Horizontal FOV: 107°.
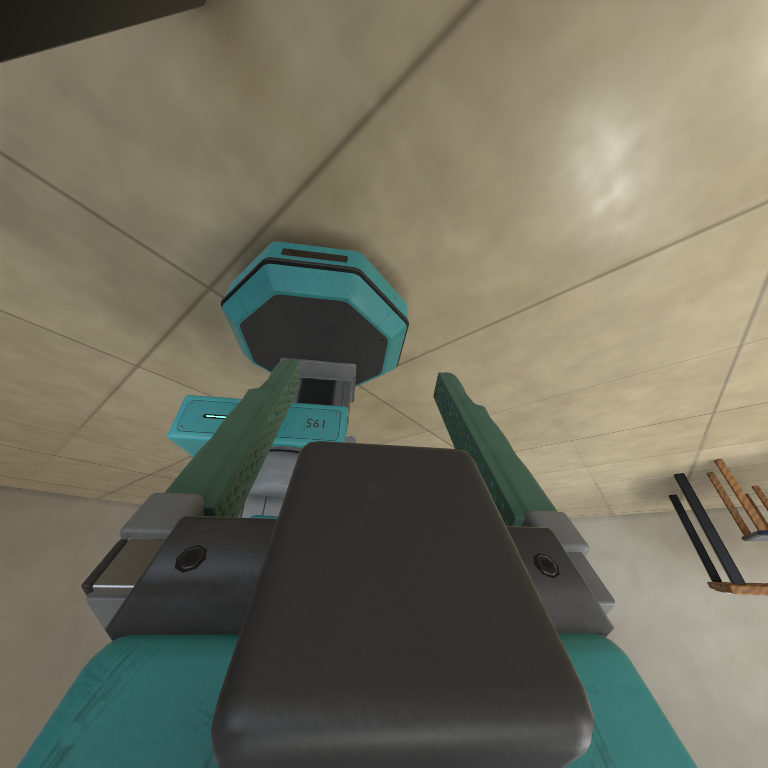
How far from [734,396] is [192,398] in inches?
77.75

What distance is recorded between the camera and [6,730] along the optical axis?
98.13 inches

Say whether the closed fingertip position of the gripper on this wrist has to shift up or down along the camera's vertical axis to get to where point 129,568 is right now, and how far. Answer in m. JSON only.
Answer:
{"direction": "down", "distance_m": 0.039}

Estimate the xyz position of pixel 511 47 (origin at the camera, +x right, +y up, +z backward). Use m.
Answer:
(0.188, 0.495, -0.415)

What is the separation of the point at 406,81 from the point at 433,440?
1.50 meters

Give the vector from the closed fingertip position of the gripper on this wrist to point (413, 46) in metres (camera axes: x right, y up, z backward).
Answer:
(0.052, 0.495, -0.248)

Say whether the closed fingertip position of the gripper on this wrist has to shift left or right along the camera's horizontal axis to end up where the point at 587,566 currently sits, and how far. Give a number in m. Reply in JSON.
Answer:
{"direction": "right", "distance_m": 0.058}

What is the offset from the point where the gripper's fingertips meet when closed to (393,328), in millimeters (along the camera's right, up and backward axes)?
(32, 135, -534)

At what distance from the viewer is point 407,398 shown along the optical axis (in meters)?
1.27

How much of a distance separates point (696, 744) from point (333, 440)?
5019 mm

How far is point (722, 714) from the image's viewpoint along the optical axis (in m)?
2.66

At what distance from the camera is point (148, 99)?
468mm

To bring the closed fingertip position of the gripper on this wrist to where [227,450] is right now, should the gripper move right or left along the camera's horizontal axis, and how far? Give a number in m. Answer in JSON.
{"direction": "left", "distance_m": 0.040}

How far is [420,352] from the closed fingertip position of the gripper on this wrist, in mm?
852

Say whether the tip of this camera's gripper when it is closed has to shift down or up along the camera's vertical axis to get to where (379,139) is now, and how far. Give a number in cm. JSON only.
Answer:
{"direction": "up", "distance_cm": 43.6}

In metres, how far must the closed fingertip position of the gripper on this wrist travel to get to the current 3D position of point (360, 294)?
0.49

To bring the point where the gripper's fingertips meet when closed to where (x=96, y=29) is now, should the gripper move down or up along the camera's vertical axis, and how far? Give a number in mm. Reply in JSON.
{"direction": "up", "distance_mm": 299}

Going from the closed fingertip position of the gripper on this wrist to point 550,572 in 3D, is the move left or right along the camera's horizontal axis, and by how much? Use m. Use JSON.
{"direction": "right", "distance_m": 0.041}

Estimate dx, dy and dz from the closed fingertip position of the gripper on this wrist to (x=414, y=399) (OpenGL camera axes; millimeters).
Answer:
(147, -73, -1112)

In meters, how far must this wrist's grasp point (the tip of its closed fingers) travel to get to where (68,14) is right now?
0.35
